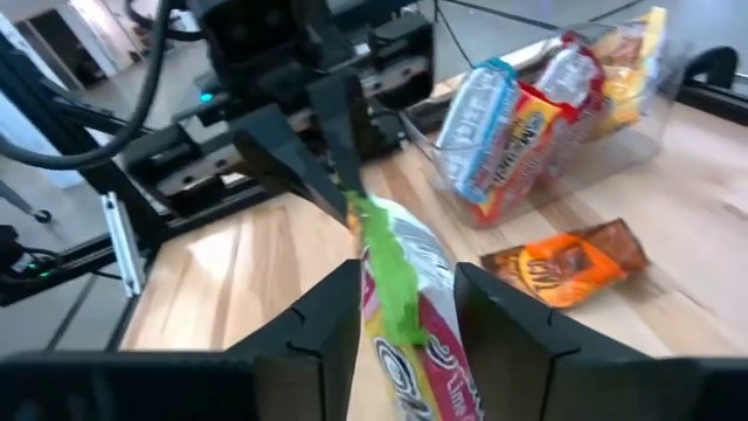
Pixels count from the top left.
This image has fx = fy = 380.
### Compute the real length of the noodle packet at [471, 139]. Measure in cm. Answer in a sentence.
Measured end to end, the noodle packet at [471, 139] is approximately 12.6 cm.

